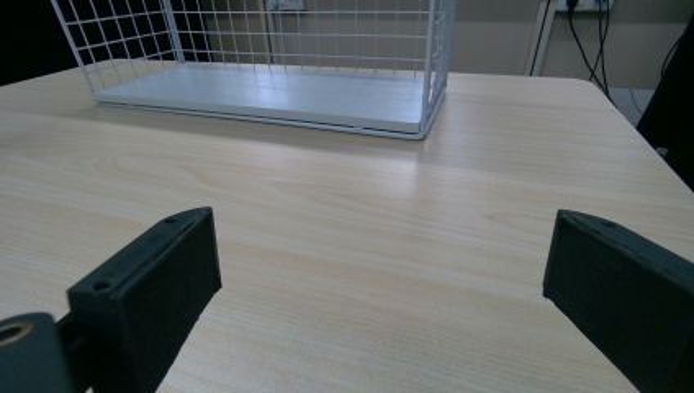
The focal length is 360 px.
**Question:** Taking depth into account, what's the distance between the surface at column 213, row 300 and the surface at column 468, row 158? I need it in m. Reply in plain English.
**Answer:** Straight-line distance, the surface at column 213, row 300 to the surface at column 468, row 158: 0.212 m.

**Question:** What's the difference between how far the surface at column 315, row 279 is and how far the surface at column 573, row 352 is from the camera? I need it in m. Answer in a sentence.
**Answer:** Taking the surface at column 573, row 352 as the reference, the surface at column 315, row 279 is farther away by 0.037 m.

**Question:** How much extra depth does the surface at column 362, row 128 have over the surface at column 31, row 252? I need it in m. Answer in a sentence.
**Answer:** Depth-wise, the surface at column 362, row 128 exceeds the surface at column 31, row 252 by 0.122 m.

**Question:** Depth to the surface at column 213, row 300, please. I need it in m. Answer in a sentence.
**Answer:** Measured from the camera, the surface at column 213, row 300 is 0.170 m away.

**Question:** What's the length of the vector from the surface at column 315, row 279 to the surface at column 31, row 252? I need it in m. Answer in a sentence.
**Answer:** From the surface at column 315, row 279 to the surface at column 31, row 252 it is 0.167 m.

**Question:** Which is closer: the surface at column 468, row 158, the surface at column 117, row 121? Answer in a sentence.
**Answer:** Comparing how far the surface at column 468, row 158 and the surface at column 117, row 121 are from the camera, the nearer is the surface at column 468, row 158.

